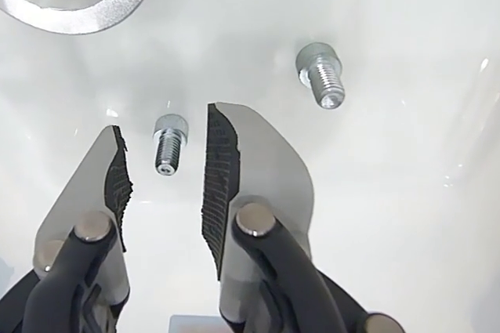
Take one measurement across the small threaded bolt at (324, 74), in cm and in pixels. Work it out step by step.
Real size ≈ 1.2 cm
Endpoints: (307, 86), (341, 63)
Apparent size = √((341 − 307)² + (86 − 63)²) = 41 px
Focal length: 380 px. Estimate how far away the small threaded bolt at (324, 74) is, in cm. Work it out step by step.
Distance from the camera = focal length × real size ÷ apparent size = 380 × 1.2 ÷ 41 = 11.1 cm
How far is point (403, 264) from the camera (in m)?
0.191
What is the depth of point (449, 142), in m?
0.132
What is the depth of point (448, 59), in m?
0.110
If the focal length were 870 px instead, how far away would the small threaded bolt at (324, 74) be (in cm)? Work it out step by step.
Distance from the camera = focal length × real size ÷ apparent size = 870 × 1.2 ÷ 41 = 25.5 cm
